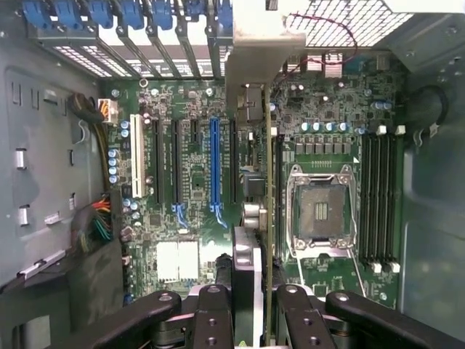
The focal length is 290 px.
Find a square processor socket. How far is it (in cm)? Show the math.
Location: (318, 211)
Opposite edges: (320, 185), (320, 238)
Apparent size = 238 − 185 = 53 px
True size ≈ 5.9 cm
Depth = focal length × true size ÷ apparent size = 290 × 5.9 ÷ 53 = 32.3 cm
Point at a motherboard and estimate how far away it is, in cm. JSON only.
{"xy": [184, 161], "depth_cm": 30.8}
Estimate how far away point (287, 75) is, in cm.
29.4
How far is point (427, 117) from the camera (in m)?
0.273
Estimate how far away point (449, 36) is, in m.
0.199
